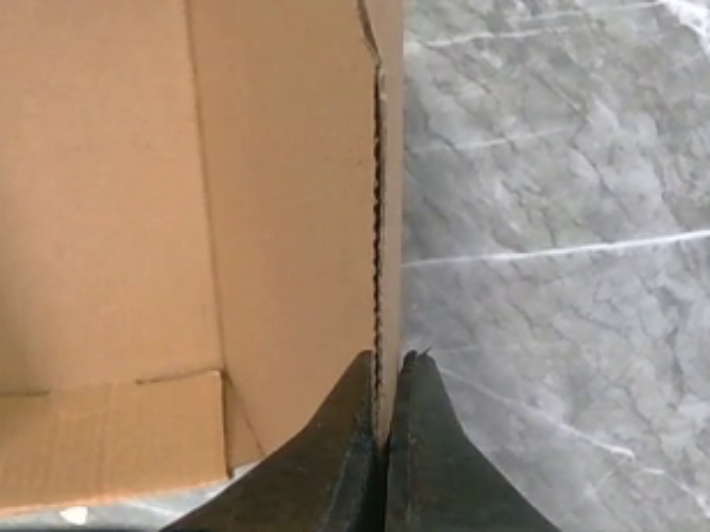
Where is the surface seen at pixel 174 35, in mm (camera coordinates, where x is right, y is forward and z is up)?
(-53, 272, 68)

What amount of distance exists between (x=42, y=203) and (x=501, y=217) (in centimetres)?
14.7

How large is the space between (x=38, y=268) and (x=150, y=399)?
57 millimetres

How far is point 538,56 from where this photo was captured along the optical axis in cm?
28.9

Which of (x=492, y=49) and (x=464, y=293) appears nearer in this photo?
(x=492, y=49)

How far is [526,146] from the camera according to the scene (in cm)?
29.8

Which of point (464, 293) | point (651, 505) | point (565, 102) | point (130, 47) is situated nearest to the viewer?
point (130, 47)

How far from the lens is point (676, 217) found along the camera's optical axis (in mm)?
306

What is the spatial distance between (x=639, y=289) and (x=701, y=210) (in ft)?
0.113

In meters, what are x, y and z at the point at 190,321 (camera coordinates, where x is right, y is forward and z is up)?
(-0.055, 0.311, -0.019)

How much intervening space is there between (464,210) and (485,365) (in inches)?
2.29

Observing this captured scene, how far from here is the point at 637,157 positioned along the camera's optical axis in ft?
0.981

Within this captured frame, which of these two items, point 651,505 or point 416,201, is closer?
point 416,201

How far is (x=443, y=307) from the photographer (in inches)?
12.48

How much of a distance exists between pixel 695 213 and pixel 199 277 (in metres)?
0.170

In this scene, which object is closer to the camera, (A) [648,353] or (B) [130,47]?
(B) [130,47]

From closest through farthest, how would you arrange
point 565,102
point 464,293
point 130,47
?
point 130,47 → point 565,102 → point 464,293

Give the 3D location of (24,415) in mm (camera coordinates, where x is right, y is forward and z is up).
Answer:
(-109, 310, -50)

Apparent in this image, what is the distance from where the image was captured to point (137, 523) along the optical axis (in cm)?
34.6

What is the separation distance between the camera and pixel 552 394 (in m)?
0.328

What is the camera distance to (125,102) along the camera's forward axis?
0.279 m

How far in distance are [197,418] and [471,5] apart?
0.528 ft

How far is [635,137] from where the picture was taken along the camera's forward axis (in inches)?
11.69
